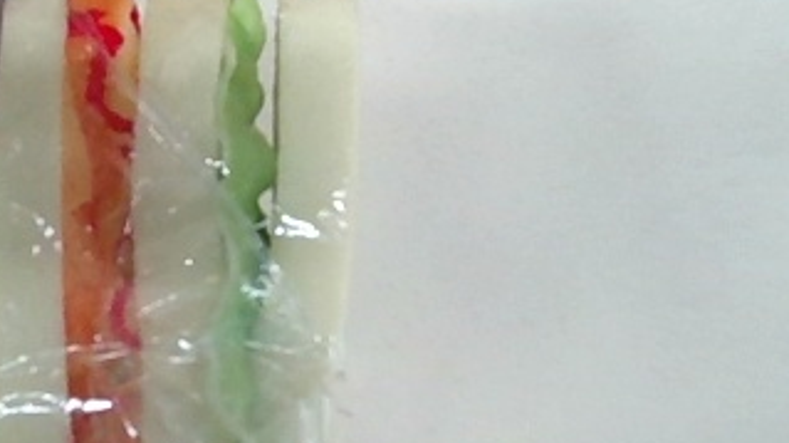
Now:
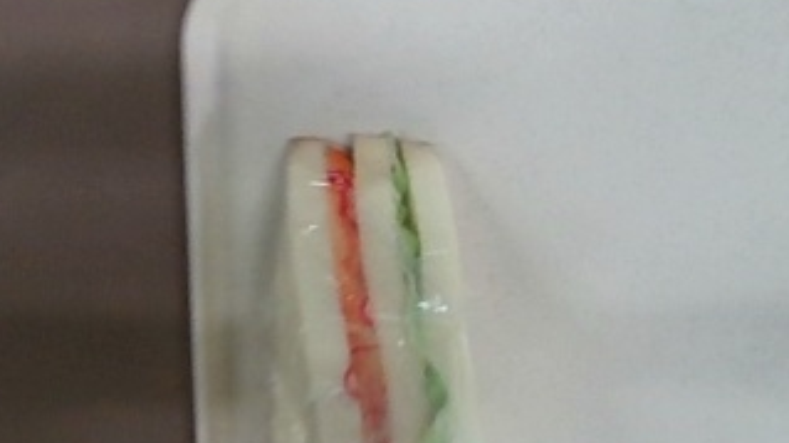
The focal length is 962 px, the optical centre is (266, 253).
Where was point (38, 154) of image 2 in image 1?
out of view
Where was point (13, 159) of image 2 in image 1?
out of view
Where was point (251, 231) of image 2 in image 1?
hidden
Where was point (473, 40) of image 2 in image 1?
out of view
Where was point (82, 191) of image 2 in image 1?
out of view
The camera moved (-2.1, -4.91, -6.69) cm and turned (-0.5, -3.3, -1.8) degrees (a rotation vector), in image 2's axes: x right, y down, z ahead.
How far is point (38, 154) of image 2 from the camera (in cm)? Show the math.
In image 1: out of view, so can't triangulate
Depth by eye ≈ 32.6 cm
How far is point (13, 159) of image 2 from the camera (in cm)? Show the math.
In image 1: out of view, so can't triangulate
Depth by eye ≈ 32.8 cm
